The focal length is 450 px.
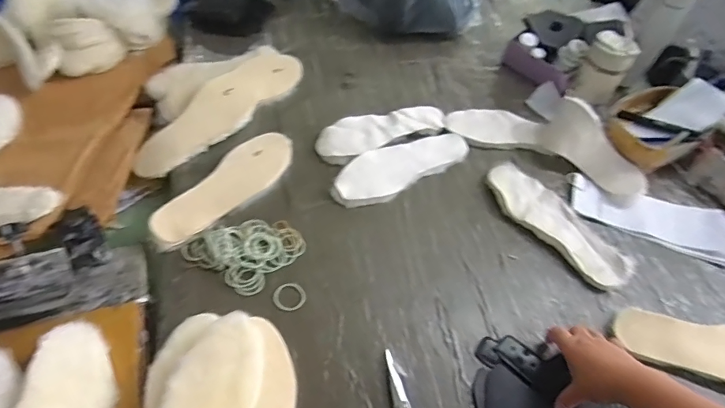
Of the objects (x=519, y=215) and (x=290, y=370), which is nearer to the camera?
(x=290, y=370)

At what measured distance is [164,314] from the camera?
1.967ft

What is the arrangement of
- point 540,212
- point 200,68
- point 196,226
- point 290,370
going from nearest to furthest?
point 290,370 → point 196,226 → point 540,212 → point 200,68

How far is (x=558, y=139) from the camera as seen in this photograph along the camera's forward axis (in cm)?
84.5

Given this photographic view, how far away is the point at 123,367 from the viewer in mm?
568

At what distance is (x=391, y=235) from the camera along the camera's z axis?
729mm

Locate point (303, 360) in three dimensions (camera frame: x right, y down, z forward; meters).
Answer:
(-0.078, 0.207, 0.595)

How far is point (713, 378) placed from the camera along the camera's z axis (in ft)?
1.99

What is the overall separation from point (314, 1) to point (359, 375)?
89.6 cm

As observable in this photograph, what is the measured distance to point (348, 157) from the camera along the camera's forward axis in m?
0.80

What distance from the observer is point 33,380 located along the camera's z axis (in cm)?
50.7

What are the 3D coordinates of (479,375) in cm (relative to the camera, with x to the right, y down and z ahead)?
(15.5, 22.7, 59.8)

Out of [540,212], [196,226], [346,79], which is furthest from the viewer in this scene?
[346,79]

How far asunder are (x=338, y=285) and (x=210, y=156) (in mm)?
330

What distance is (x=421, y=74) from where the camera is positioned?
1.00 m

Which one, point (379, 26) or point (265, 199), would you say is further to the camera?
point (379, 26)

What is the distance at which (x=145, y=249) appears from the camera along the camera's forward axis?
26.65 inches

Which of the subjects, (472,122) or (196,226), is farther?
(472,122)

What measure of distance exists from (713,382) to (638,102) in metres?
0.51

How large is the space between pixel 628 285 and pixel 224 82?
0.77m

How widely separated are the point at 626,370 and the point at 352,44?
2.737ft

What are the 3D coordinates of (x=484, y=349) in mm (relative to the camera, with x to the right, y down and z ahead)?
(169, 201, 623)

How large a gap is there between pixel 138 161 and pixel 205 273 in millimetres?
251
